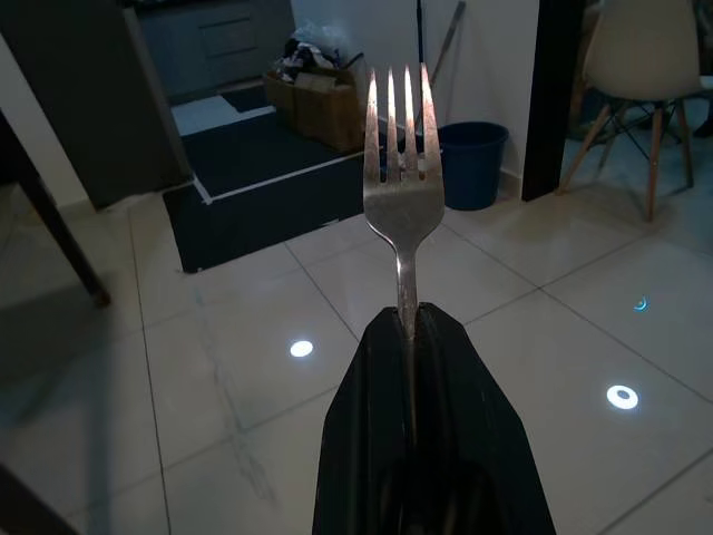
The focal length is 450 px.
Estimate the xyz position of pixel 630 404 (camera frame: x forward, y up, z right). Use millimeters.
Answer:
(1001, -310, 601)

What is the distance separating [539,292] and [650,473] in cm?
54.9

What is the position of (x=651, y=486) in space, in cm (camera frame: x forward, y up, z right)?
(86.9, -42.6, 56.1)

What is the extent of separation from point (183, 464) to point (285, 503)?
10.81 inches

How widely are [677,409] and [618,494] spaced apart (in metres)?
0.255

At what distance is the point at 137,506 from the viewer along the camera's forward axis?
96.8 cm

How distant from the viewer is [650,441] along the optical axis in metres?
0.933

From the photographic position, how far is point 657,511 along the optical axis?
840mm

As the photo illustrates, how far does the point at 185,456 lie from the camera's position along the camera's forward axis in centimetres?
104.4

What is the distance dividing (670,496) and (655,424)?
0.148 m

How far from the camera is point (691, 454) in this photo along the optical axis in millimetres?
907

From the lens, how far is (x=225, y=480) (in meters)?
0.981

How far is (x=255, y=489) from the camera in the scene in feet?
3.125

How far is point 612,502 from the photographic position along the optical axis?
85.7 cm

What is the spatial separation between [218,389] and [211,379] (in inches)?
1.94

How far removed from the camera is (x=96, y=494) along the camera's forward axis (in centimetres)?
100.4

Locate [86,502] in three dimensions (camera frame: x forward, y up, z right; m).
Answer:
(1.001, -0.526, -0.600)
